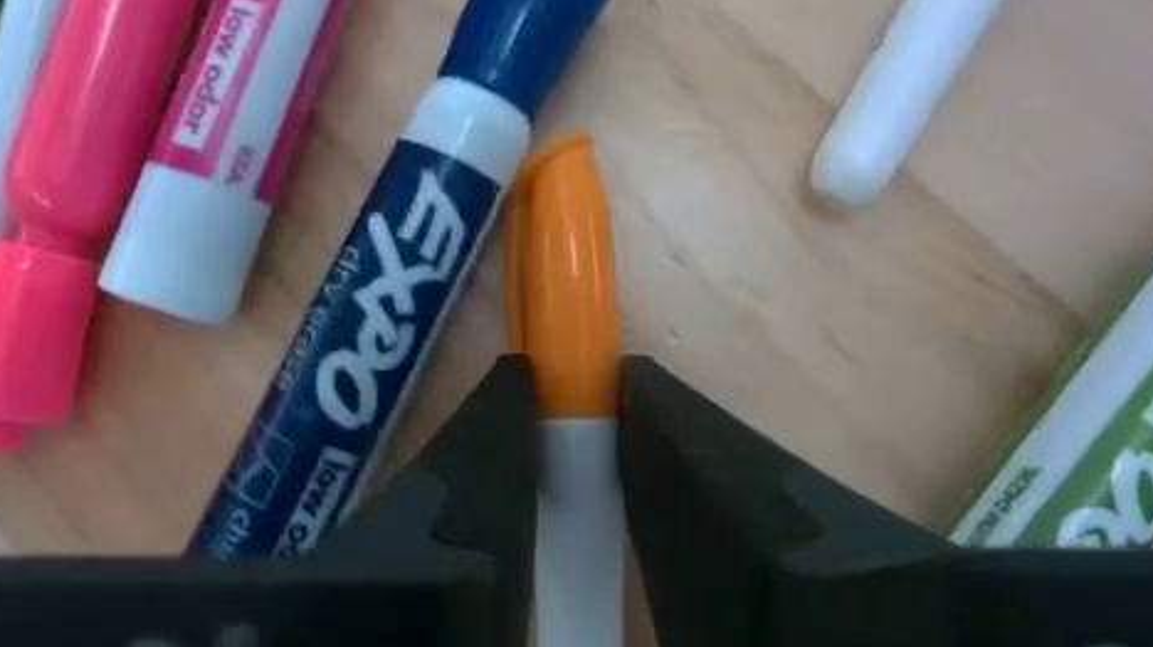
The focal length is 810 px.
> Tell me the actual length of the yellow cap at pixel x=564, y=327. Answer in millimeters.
37 millimeters
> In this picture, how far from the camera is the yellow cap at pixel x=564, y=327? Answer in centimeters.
10.4 centimeters
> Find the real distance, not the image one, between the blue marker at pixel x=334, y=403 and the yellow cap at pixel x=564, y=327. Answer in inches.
1.2 inches
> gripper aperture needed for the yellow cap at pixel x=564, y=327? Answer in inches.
0.6 inches
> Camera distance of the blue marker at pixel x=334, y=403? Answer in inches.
3.9 inches
